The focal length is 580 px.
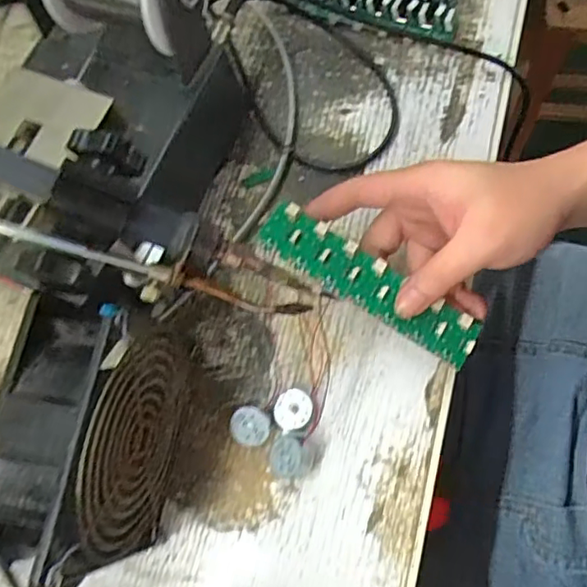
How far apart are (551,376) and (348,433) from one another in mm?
187

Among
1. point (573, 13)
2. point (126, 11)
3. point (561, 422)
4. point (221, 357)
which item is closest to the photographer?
point (126, 11)

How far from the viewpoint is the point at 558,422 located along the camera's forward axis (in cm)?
42.2

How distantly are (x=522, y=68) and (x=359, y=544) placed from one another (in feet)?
2.958

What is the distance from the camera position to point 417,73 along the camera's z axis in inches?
16.11

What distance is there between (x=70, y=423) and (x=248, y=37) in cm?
31.5

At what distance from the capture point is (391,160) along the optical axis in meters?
0.399

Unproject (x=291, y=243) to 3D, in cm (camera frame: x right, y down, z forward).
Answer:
(0.1, -2.9, 33.4)

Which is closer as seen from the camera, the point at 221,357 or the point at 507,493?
the point at 221,357

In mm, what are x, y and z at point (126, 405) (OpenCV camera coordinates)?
(-78, 54, 294)

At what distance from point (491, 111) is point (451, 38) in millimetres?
64

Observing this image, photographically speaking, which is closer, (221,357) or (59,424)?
(59,424)

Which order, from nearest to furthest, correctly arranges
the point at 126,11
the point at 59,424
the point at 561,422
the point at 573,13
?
1. the point at 59,424
2. the point at 126,11
3. the point at 561,422
4. the point at 573,13

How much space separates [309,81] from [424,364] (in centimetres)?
22.3

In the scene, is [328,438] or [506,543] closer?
[328,438]

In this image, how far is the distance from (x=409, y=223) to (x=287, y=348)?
0.363 feet

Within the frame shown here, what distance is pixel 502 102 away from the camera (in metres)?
0.406

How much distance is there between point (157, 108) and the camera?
1.186 ft

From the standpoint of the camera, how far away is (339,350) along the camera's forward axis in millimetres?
367

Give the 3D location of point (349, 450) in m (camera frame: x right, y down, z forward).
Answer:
(0.035, 0.095, 0.351)

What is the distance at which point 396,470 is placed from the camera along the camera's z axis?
13.47 inches

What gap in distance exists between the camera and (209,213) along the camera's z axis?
41.2cm

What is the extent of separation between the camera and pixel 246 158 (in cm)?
41.5
